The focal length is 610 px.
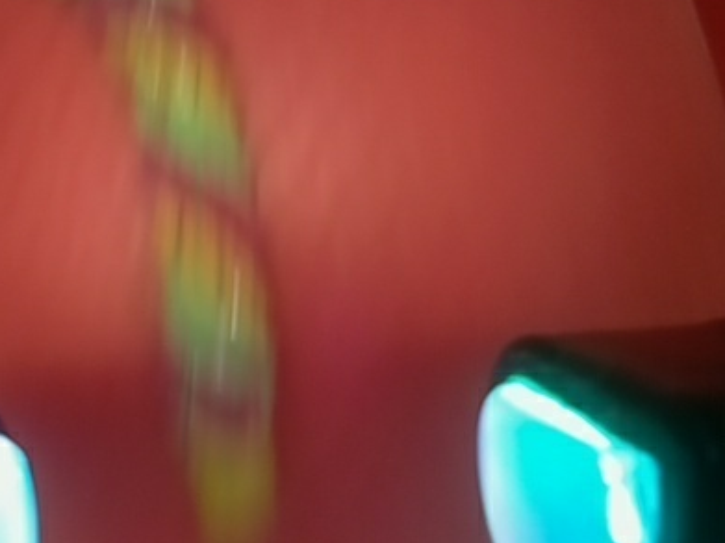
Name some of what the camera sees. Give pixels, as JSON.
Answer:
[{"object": "rope", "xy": [180, 165]}]

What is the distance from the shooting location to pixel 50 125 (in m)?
0.093

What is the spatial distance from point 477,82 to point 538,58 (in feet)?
0.037

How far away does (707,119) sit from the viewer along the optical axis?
10.8 centimetres

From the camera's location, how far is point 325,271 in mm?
100

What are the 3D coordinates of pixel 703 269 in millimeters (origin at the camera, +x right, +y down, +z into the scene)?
(57, 0, 110)

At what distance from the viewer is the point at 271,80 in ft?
0.318

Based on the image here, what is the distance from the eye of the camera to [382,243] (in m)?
0.101

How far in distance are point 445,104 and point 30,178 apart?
2.76 inches

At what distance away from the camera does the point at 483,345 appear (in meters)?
0.105

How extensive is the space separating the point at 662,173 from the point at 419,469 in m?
0.063

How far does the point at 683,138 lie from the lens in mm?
108

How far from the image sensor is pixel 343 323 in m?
0.101

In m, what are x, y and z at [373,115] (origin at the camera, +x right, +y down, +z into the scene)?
(0.002, -0.025, 0.100)
